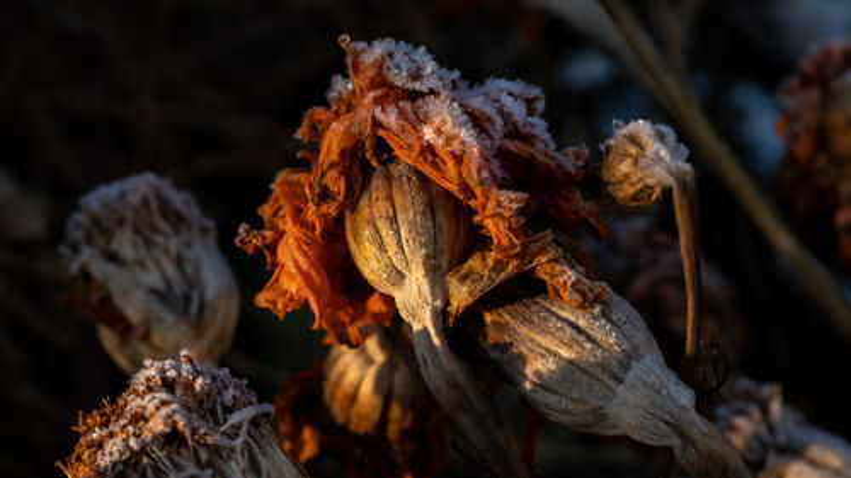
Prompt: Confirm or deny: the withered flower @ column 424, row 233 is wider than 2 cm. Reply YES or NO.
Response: YES

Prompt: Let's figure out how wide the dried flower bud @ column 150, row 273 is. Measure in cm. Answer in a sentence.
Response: The width across the dried flower bud @ column 150, row 273 works out to 1.8 cm.

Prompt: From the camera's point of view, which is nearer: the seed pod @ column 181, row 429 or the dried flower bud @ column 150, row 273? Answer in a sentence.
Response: In this photo, of the seed pod @ column 181, row 429 and the dried flower bud @ column 150, row 273, the one closer to the camera is the seed pod.

